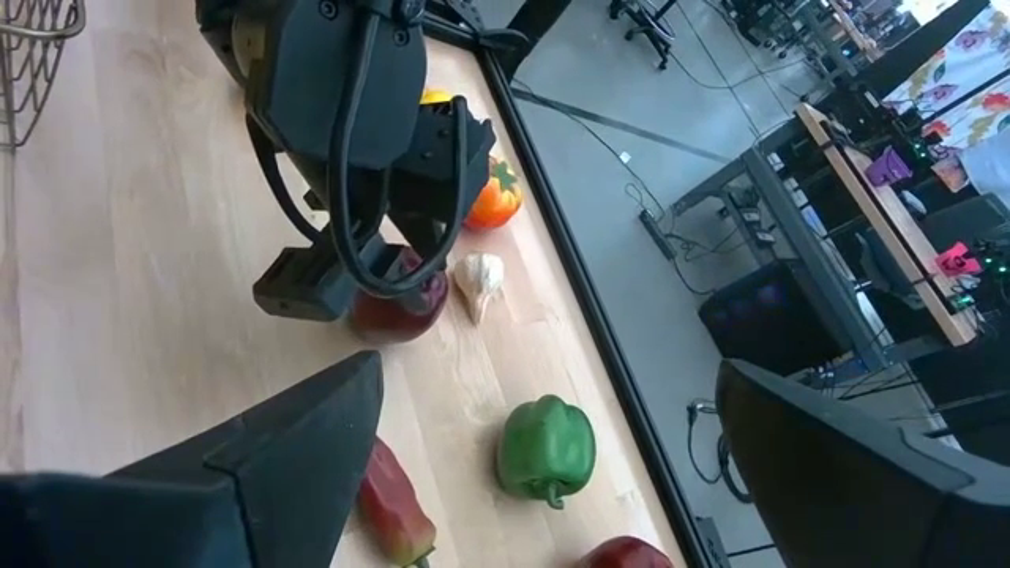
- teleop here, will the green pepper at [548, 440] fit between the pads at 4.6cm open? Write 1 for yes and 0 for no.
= 0
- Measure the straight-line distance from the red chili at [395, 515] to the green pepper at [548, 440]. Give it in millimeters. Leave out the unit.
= 129
